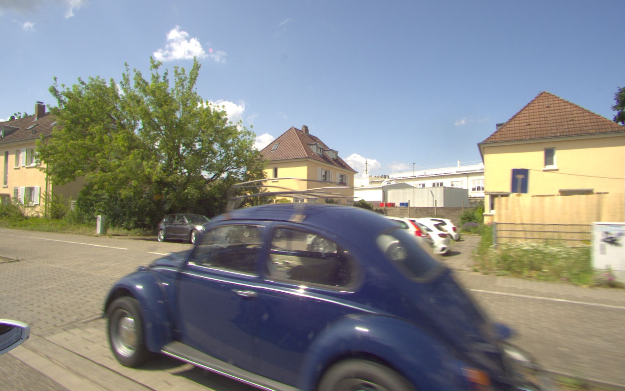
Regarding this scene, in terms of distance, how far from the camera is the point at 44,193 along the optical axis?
78.2ft

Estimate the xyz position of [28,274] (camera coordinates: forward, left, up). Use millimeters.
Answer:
(6731, 5994, -1479)

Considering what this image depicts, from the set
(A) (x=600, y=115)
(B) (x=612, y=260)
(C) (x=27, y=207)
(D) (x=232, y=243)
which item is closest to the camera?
(D) (x=232, y=243)

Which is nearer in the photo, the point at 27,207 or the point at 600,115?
the point at 600,115

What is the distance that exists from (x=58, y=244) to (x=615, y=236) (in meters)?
15.6

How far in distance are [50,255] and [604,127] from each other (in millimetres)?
28525

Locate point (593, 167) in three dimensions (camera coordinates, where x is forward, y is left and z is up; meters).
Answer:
(20.04, -17.58, 2.03)

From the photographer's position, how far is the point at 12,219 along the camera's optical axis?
2191 cm

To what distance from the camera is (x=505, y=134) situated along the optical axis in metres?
22.8

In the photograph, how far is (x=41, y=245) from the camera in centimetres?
1107

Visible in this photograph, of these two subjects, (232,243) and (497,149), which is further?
(497,149)

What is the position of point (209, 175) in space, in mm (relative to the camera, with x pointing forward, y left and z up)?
(21091, 6814, 1655)

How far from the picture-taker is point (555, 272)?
6484 mm

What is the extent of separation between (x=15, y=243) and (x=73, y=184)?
1522 centimetres

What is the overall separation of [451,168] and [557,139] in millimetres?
60829

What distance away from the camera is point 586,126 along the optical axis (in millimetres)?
20576

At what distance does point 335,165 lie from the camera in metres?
34.8

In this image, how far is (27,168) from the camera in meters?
25.1

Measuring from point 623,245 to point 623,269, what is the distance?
16.9 inches

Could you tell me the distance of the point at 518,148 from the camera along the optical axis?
72.4 feet

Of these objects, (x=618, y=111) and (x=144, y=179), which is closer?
(x=144, y=179)

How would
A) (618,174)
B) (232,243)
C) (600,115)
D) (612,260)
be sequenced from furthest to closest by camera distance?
(600,115) → (618,174) → (612,260) → (232,243)

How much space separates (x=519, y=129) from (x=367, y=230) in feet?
83.4
